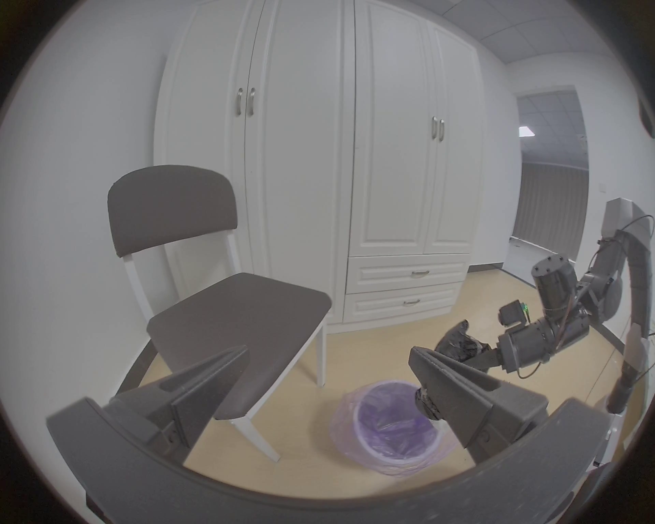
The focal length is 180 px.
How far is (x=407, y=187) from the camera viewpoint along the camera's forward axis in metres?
0.685

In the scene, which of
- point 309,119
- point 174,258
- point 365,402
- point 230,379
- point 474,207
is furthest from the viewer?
point 474,207

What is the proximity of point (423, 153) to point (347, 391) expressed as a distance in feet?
3.432

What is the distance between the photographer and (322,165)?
60.0 centimetres

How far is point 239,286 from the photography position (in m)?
0.506

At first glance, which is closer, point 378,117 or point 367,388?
point 367,388

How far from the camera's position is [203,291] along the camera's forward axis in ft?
1.521

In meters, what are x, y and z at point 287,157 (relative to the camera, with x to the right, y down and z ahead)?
(-0.141, -0.379, 0.567)

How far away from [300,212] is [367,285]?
452mm

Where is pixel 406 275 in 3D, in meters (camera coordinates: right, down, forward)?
(0.401, 0.064, 0.847)

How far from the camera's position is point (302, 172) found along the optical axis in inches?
23.50

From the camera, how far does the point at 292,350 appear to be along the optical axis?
0.307 meters

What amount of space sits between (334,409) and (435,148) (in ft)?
3.788

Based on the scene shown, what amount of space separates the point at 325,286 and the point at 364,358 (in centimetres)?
39.3

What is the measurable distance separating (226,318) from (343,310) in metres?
0.601

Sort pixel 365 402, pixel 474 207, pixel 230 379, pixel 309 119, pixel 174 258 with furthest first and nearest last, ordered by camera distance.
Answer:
pixel 474 207 > pixel 174 258 > pixel 309 119 > pixel 365 402 > pixel 230 379

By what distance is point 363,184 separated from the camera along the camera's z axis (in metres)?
0.651

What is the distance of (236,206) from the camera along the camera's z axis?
59.7 centimetres

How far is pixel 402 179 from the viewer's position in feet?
2.191

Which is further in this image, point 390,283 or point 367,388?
point 390,283

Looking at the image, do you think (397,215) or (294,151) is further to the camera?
(397,215)

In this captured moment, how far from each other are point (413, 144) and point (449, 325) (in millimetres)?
1038

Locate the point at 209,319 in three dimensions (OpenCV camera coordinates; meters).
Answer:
(-0.271, 0.129, 0.353)
